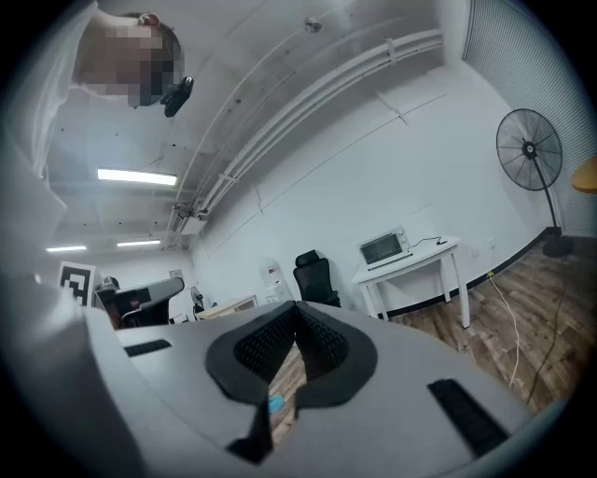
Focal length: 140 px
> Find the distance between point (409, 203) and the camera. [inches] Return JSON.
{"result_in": 49.0}
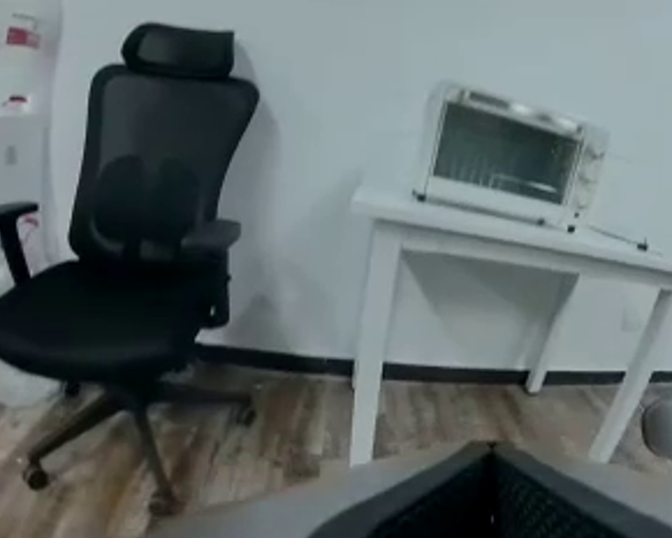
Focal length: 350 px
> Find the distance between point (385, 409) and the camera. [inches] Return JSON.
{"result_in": 47.0}
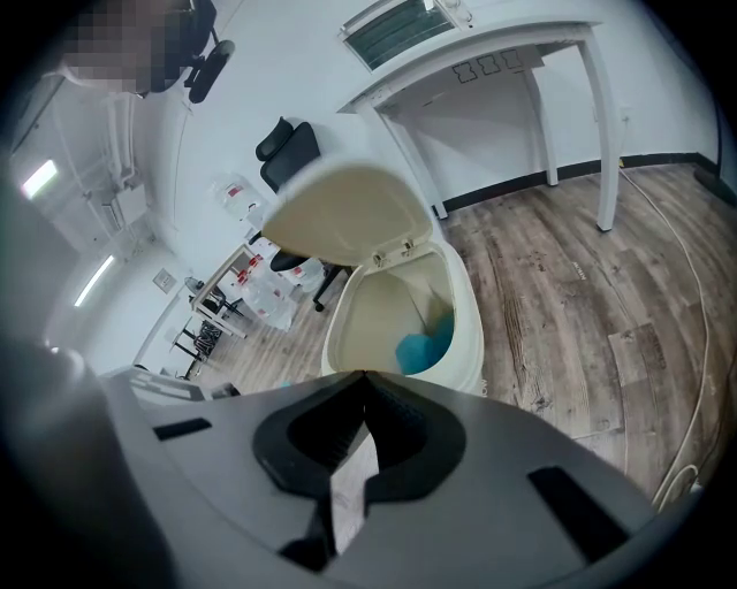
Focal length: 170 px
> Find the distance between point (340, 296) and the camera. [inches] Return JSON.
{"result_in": 45.1}
